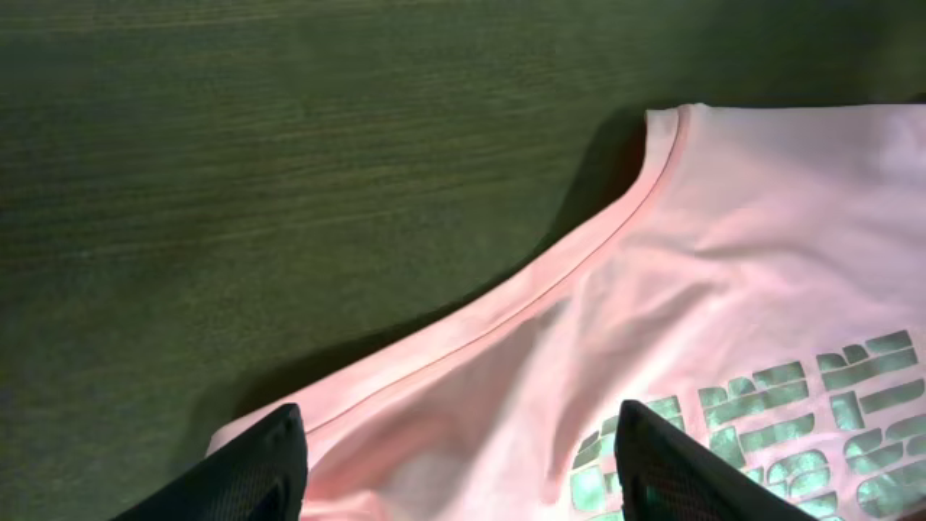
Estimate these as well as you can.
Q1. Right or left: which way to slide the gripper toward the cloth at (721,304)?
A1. Confirmed: right.

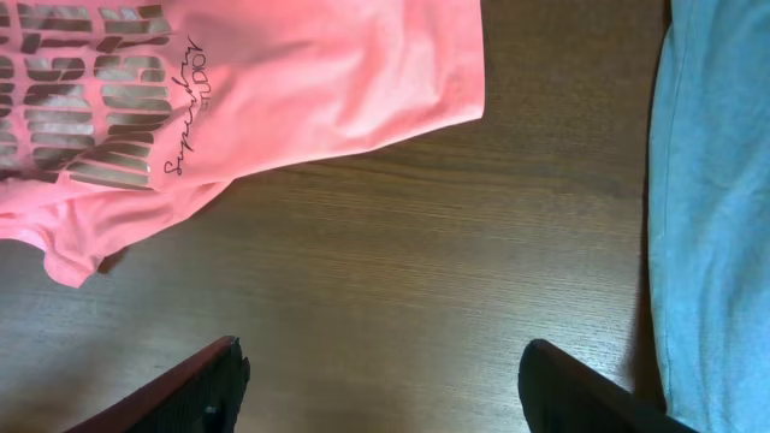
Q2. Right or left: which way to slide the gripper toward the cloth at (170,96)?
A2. Confirmed: left.

